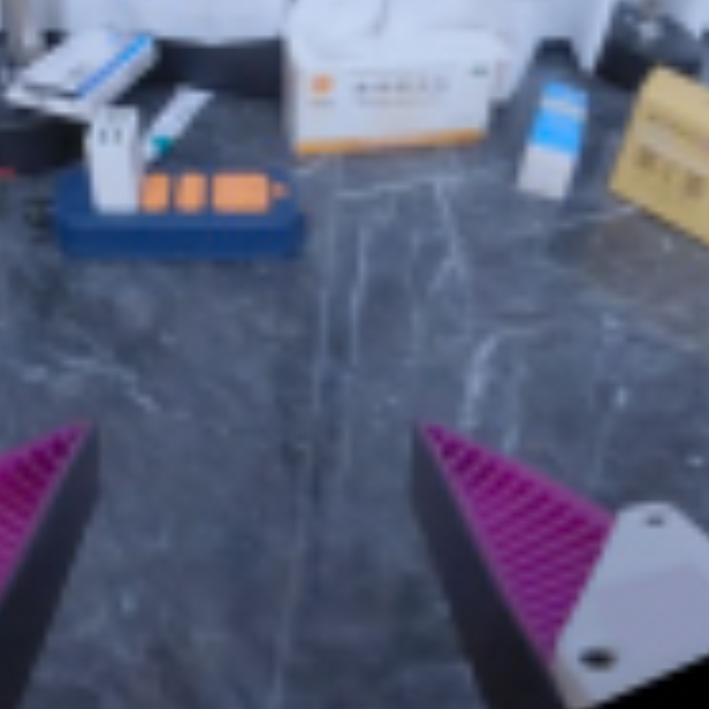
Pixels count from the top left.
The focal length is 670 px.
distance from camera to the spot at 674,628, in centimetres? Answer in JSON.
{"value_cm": 8.3}
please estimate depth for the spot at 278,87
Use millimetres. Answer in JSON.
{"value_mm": 547}
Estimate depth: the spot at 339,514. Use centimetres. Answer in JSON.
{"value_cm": 32.8}
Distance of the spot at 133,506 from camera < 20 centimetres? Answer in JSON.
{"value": false}
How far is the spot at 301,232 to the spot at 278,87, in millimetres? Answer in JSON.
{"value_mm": 187}
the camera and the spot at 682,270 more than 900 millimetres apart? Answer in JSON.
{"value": false}
